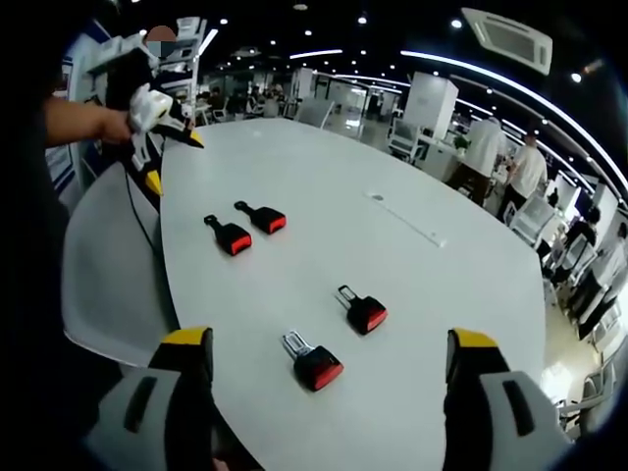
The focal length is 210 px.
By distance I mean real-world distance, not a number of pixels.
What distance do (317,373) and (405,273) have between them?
0.893 feet

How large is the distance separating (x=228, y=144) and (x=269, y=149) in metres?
0.25

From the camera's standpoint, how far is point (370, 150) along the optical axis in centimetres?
115.4

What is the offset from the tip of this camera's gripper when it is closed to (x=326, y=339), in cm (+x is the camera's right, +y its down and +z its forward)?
(0.3, 7.7, 14.4)

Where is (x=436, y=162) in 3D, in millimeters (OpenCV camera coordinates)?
(1752, -1192, 2660)

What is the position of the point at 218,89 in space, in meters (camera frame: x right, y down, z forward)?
(-2.966, -4.349, 4.257)

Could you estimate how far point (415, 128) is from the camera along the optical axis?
100.82 inches

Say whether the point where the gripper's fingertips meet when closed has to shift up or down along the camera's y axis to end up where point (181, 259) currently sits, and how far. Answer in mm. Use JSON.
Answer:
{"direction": "up", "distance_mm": 26}

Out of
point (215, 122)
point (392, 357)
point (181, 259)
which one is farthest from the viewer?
point (215, 122)

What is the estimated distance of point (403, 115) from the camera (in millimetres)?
4526

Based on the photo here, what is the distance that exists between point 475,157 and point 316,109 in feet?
6.33

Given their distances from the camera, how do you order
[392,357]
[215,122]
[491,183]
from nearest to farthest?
1. [392,357]
2. [491,183]
3. [215,122]

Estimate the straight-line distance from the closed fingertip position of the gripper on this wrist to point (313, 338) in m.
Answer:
0.16

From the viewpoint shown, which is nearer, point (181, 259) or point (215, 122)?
point (181, 259)

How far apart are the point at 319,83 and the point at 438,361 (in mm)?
6812

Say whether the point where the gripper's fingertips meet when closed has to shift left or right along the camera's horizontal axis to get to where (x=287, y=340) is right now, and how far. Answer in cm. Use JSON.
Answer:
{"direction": "left", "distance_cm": 4.9}

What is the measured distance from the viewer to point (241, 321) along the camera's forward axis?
26.7 centimetres

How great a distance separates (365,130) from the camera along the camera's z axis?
4978mm

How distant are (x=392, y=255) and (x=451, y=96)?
5.90m

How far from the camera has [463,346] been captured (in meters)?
0.07

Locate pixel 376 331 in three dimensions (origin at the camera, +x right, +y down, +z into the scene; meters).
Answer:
(0.084, 0.138, 0.288)

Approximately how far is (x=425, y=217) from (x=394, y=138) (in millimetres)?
2838

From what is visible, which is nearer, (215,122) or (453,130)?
(215,122)

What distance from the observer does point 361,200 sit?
1.976 feet

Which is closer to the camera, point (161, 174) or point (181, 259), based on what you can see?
point (181, 259)

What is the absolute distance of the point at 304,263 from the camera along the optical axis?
37.5 cm

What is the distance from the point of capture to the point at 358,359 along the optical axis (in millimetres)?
249
